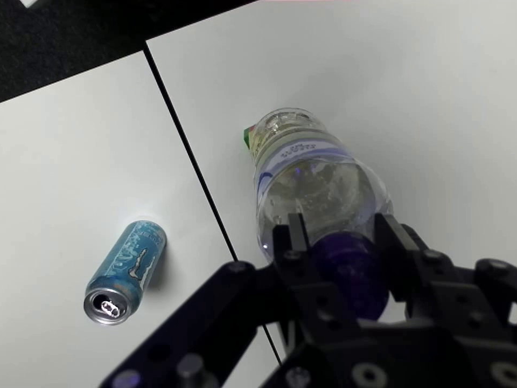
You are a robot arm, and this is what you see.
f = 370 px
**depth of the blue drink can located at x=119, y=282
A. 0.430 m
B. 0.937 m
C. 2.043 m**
A

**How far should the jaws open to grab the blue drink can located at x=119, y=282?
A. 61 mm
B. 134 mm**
A

